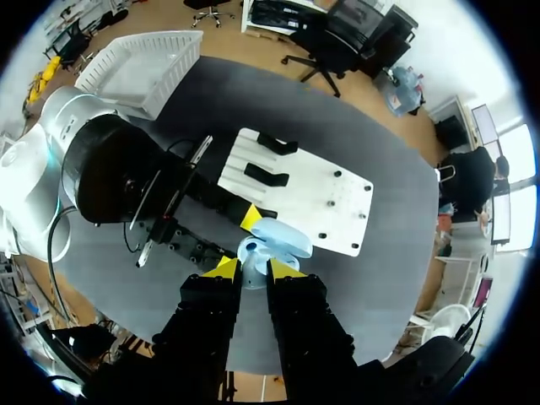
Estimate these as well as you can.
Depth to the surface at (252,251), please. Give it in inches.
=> 5.0in
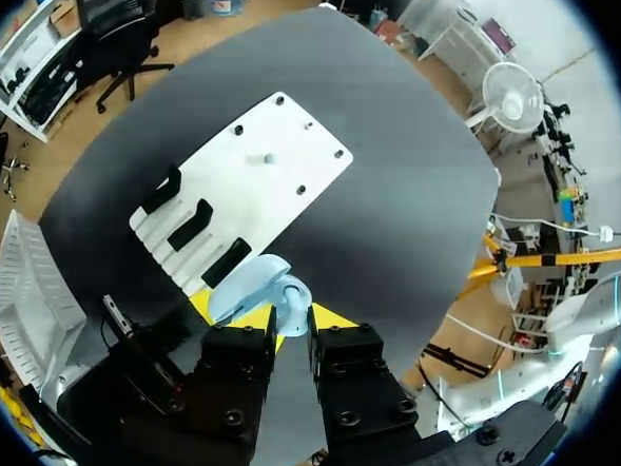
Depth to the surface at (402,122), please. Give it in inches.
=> 14.2in
